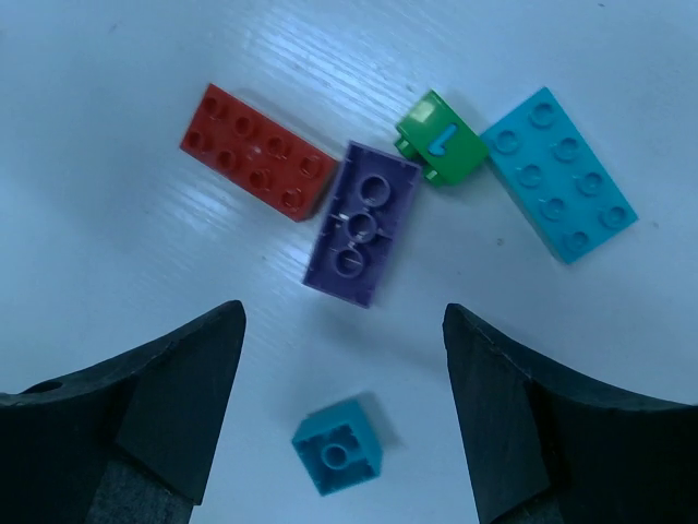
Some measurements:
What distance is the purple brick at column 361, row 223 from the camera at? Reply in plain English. The purple brick at column 361, row 223 is at a depth of 0.175 m.
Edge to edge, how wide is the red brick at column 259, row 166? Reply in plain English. In reality, the red brick at column 259, row 166 is 0.031 m wide.
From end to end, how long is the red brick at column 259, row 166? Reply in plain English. From one end to the other, the red brick at column 259, row 166 is roughly 0.064 m.
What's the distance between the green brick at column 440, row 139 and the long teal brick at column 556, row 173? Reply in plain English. The real-world distance between the green brick at column 440, row 139 and the long teal brick at column 556, row 173 is approximately 0.050 m.
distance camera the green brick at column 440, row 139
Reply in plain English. In this image, the depth of the green brick at column 440, row 139 is roughly 0.155 m.
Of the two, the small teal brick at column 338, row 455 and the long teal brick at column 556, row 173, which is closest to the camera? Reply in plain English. Out of the small teal brick at column 338, row 455 and the long teal brick at column 556, row 173, closest to the camera is the long teal brick.
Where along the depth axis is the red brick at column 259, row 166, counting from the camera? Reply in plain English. The red brick at column 259, row 166 is at a depth of 0.180 m.
